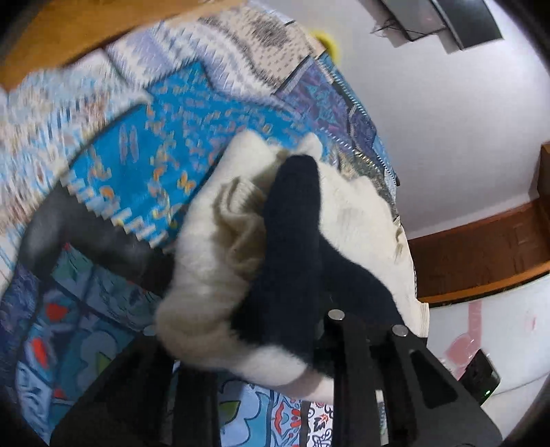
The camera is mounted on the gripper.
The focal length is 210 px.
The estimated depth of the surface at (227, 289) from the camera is 0.091 m.
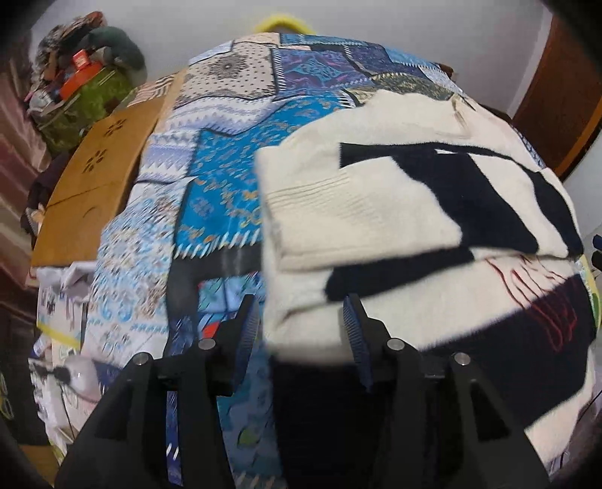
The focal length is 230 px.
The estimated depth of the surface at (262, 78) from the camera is 0.408 m.
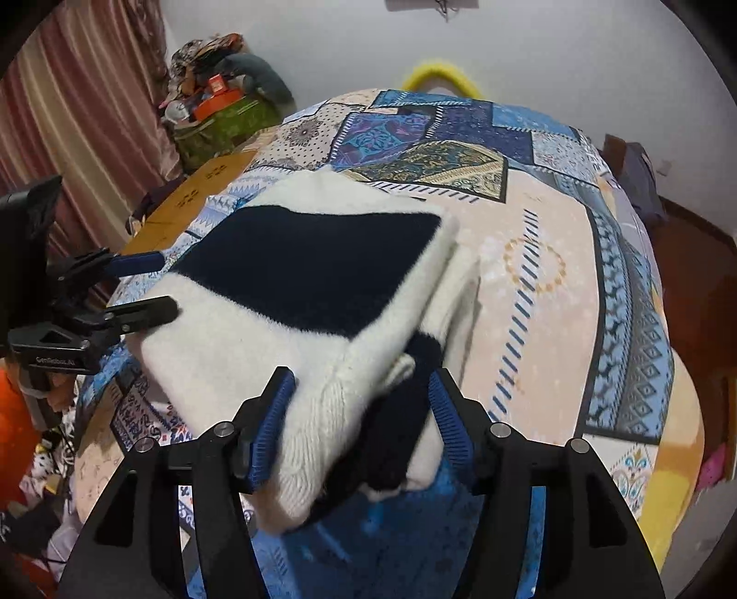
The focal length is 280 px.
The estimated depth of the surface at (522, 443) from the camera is 0.064 m.
